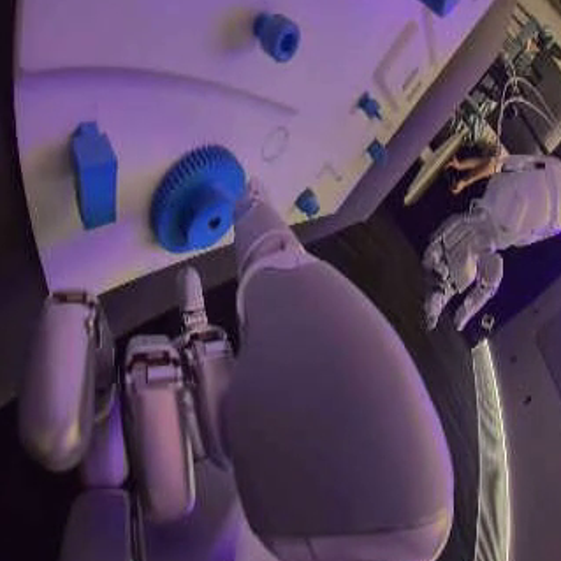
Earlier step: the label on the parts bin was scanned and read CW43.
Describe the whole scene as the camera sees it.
A robotic hand with jointed fingers reaches toward a pale board holding several blue parts, including a toothed gear and a rectangular block. Another robotic hand is visible on the right, with cluttered items in the background. Purplish light tints much of the view.
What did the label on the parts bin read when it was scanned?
It read CW43.
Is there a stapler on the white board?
No, there isn't.
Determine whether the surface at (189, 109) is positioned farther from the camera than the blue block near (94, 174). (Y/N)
Y
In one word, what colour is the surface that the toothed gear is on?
White
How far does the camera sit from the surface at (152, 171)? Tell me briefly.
Somewhere near 9.8cm.
